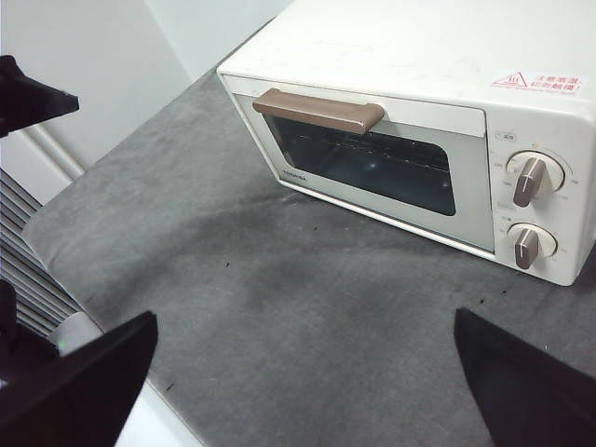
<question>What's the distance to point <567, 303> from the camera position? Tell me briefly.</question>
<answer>The camera sees point <567, 303> at a depth of 36.9 centimetres.</answer>
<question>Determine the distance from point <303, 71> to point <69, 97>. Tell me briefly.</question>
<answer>Straight-line distance, point <303, 71> to point <69, 97>: 19.6 centimetres.</answer>
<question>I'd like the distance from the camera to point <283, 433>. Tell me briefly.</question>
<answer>Point <283, 433> has a depth from the camera of 38.1 centimetres.</answer>
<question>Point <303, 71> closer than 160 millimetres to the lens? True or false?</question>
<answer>False.</answer>
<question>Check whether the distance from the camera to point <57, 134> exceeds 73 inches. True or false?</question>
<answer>False.</answer>
